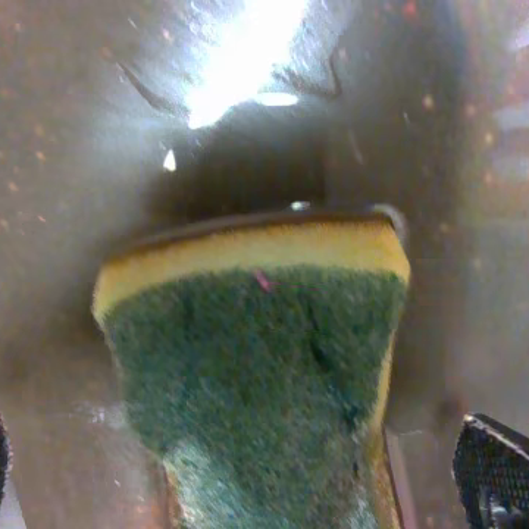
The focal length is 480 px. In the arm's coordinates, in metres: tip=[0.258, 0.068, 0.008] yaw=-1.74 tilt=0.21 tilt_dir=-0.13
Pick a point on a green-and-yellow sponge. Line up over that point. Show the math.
Green-and-yellow sponge: at (256, 354)
Going straight down, the gripper lands at: (228, 437)
Error right in the picture ≈ 0.005 m
Error up in the picture ≈ 0.021 m
Picture right, in the arm's axes = (cos(yaw), sin(yaw)) = (cos(-1.74), sin(-1.74)) = (-0.168, -0.986)
Picture up, in the arm's axes = (-sin(yaw), cos(yaw)) = (0.986, -0.168)
Move = error right · picture right + error up · picture up = 0.005 · (-0.168, -0.986) + 0.021 · (0.986, -0.168) = (0.020, -0.008) m
New position = tip + move = (0.258, 0.068) + (0.020, -0.008) = (0.278, 0.060) m
Length of the move = √(0.020² + (-0.008)²) = 0.022 m
Lined up already (within 0.02 m)? 0.022 ≥ 0.02, so no
